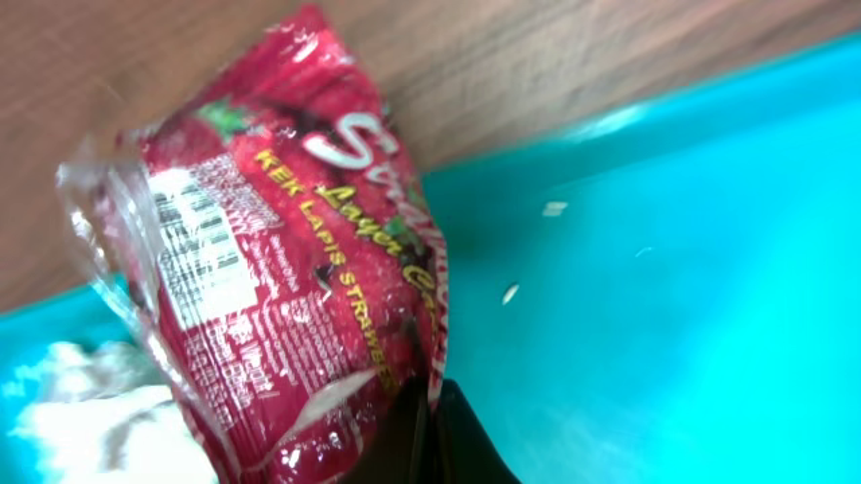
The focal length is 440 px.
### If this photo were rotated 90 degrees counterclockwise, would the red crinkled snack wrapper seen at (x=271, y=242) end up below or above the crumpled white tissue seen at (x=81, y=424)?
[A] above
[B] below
[A]

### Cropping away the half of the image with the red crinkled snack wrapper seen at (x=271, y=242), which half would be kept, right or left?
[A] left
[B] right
[B]

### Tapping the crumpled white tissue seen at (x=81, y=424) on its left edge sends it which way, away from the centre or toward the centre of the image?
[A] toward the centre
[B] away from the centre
[A]

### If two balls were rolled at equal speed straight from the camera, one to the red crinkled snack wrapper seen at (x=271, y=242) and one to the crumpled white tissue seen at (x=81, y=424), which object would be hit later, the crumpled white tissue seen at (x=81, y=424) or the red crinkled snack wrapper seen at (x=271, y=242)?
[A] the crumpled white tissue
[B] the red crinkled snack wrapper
[A]

